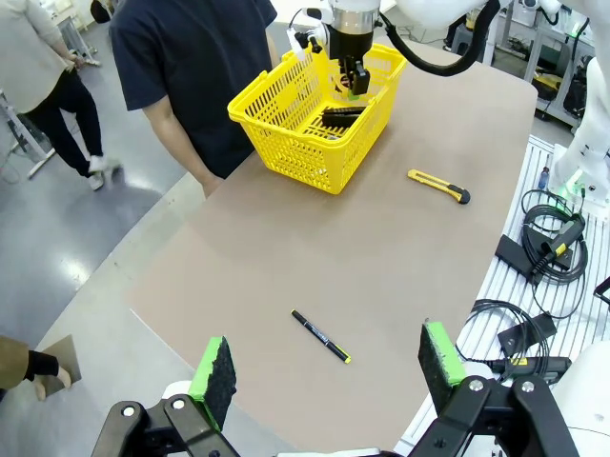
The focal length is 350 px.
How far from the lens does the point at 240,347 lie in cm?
57.7

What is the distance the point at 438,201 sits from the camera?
68.7cm

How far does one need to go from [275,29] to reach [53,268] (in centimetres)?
288.1

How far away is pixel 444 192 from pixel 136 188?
200.2 centimetres

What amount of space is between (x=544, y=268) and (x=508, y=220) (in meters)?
0.171

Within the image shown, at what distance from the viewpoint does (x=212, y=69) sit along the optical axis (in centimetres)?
75.2

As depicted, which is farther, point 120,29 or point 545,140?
point 545,140

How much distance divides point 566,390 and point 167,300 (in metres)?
0.700

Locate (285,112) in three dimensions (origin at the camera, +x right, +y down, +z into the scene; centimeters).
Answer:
(-4.3, -28.0, 77.5)

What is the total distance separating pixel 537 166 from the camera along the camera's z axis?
88.7 cm

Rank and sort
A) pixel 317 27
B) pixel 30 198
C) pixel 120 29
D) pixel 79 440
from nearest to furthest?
pixel 317 27 → pixel 120 29 → pixel 79 440 → pixel 30 198

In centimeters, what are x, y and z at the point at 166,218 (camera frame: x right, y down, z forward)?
(-79.3, -8.0, 188.5)

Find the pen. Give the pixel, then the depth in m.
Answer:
[321,335], 0.566 m

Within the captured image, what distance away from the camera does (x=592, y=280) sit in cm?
67.0

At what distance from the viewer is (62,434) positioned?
1.247m

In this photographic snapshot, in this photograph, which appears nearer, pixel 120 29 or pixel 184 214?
pixel 120 29

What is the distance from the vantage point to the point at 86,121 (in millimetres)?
1840

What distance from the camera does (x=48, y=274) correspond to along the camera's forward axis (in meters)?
1.821
